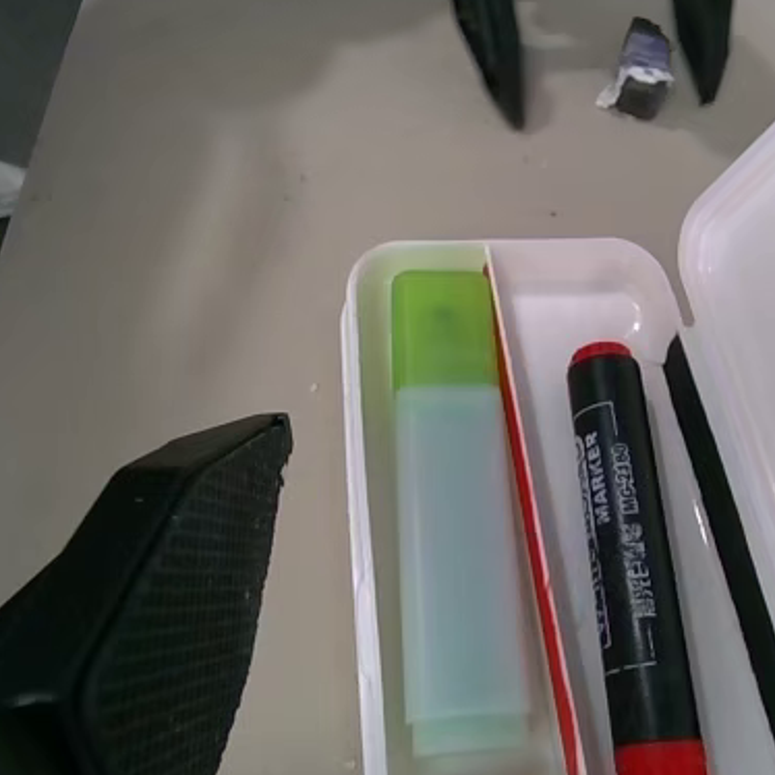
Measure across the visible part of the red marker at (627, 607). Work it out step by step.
Real span ≈ 1.7 cm
Edges: (598, 612), (675, 600)
Apparent span = √((675 − 598)² + (612 − 600)²) = 78 px
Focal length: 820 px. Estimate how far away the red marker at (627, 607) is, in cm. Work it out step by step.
Depth = focal length × real span ÷ apparent span = 820 × 1.7 ÷ 78 = 17.9 cm
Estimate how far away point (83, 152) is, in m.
0.255
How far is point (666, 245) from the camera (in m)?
0.271
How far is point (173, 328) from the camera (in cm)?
22.5
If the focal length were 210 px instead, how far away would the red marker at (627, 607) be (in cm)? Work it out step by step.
Depth = focal length × real span ÷ apparent span = 210 × 1.7 ÷ 78 = 4.6 cm
